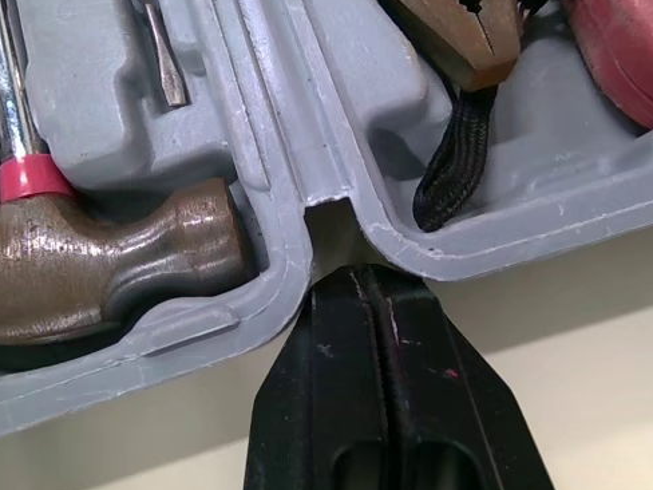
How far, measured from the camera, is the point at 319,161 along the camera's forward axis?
8.8 centimetres

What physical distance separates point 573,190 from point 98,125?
0.279 ft

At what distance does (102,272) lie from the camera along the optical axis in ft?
0.295

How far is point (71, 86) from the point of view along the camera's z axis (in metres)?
0.099

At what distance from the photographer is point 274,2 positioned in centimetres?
9.4

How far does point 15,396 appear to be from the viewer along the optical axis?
0.082 m

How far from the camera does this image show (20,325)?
8.9cm

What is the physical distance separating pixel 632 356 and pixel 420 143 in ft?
0.178

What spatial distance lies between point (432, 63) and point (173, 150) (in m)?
0.051

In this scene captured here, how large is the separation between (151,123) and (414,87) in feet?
0.160

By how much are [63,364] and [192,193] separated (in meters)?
0.035

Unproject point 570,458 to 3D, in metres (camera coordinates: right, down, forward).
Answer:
(0.043, 0.038, 0.094)

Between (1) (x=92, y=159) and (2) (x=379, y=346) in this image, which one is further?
(1) (x=92, y=159)

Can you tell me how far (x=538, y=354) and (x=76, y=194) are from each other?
0.301ft

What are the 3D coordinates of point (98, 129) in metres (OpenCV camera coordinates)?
(-0.043, -0.022, 0.098)

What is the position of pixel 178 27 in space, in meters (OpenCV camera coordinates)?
(-0.027, -0.040, 0.096)

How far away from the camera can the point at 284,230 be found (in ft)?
0.276

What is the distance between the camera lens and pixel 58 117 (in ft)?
0.326

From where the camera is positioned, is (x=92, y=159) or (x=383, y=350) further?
(x=92, y=159)

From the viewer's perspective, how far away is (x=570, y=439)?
0.309 feet
